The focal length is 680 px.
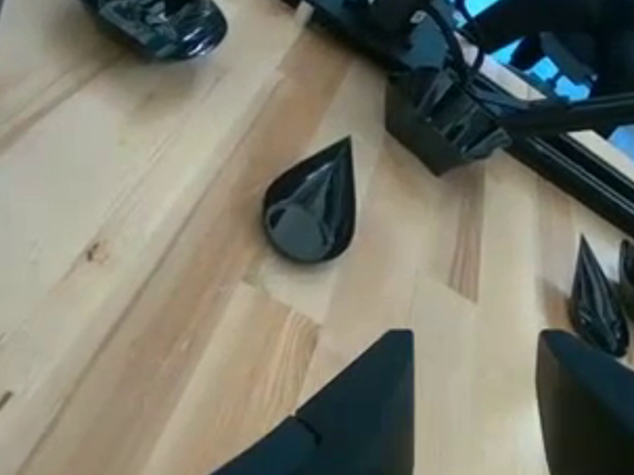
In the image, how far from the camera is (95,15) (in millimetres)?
377

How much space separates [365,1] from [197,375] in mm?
373

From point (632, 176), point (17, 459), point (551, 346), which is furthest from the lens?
point (632, 176)

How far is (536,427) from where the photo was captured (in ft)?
1.145

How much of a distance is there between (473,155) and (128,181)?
0.243 metres

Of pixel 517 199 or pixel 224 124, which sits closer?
pixel 224 124

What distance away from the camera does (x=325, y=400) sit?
0.260ft

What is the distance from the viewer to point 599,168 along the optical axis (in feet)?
2.016

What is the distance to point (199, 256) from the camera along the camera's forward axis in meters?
0.319

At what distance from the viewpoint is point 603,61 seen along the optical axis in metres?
2.470

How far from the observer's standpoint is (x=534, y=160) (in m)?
0.569

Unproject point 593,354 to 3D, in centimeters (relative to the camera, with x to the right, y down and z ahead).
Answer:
(3.9, 1.6, 9.0)

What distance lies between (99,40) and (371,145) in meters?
0.176

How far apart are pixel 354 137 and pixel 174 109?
128 millimetres

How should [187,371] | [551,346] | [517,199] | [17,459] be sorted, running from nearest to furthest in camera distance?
1. [551,346]
2. [17,459]
3. [187,371]
4. [517,199]

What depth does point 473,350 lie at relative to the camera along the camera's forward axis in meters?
0.367

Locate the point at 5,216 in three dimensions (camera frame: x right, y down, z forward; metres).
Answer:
(-0.119, -0.008, 0.283)

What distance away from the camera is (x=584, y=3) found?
2.453 meters

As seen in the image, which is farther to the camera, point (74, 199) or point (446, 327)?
point (446, 327)

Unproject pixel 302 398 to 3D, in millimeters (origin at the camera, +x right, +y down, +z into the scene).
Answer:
(-5, 68, 291)

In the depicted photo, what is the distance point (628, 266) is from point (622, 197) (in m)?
0.117

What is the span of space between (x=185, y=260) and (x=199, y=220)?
1.12 inches
